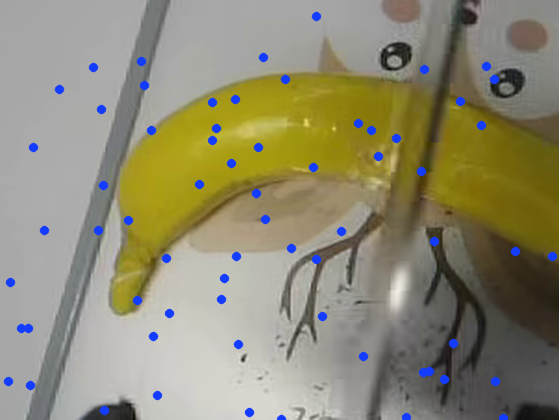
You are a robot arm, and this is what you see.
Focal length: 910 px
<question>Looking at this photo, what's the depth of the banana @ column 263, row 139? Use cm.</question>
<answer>28.0 cm.</answer>
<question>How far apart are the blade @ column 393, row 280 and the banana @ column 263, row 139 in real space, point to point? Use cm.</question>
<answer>6.6 cm.</answer>
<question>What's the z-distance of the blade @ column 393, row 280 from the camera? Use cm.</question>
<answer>30.1 cm.</answer>
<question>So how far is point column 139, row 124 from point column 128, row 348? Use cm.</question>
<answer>7.9 cm.</answer>
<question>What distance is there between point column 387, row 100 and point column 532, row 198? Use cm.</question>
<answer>5.2 cm.</answer>
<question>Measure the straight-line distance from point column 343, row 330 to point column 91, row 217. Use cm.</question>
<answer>9.8 cm.</answer>
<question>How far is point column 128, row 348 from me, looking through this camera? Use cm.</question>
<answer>31.5 cm.</answer>
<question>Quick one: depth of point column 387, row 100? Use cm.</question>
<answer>27.7 cm.</answer>
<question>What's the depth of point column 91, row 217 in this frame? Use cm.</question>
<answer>32.4 cm.</answer>
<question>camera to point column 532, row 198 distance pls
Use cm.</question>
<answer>26.8 cm.</answer>
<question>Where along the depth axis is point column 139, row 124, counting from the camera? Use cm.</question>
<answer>32.6 cm.</answer>
